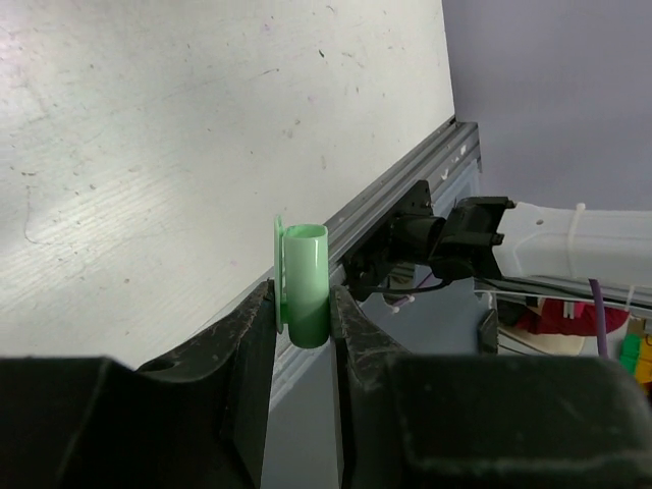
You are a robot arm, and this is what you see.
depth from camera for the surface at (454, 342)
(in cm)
Around 75.3 centimeters.
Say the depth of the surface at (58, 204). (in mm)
Estimated at 236 millimeters.
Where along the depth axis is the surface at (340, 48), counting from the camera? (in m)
0.401 meters or so.
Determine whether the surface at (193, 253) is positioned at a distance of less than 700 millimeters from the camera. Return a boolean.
true
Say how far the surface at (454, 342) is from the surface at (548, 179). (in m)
About 0.331 meters, straight-line.
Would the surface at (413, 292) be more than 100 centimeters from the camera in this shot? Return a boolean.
false
